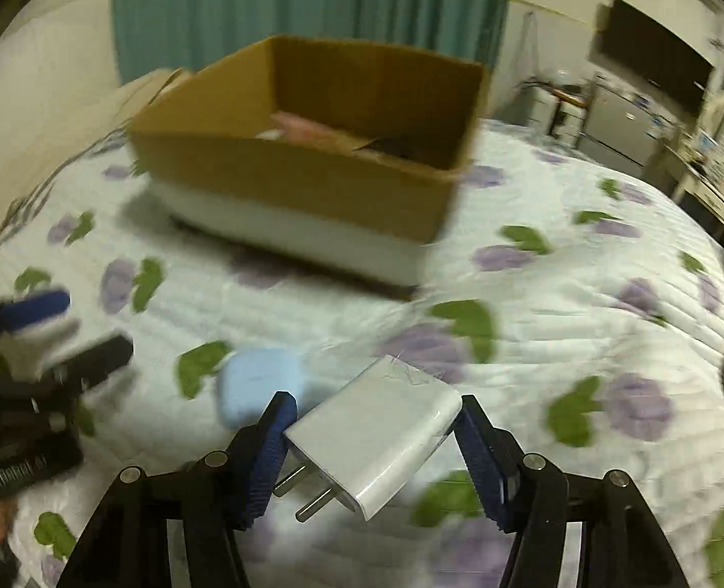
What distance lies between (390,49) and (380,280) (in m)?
0.22

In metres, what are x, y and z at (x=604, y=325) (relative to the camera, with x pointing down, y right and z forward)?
(0.016, 0.145, 0.147)

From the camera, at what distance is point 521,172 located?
26.9cm

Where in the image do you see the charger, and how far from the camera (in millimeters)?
(376,433), 96 millimeters

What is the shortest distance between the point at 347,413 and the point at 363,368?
0.05 metres

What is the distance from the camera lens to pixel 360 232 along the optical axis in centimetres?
17.0

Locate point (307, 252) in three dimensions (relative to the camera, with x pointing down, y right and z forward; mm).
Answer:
(-26, -34, 197)

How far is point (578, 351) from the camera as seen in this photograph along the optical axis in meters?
0.14

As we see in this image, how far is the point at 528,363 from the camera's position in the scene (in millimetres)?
149

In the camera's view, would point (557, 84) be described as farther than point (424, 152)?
Yes

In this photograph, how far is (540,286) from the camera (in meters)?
0.16

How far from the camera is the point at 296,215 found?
175 mm

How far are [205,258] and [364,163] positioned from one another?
135 mm

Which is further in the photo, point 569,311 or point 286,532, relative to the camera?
point 569,311

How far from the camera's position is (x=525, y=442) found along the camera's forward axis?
115 mm

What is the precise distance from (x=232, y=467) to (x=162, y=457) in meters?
0.09

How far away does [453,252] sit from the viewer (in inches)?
8.31
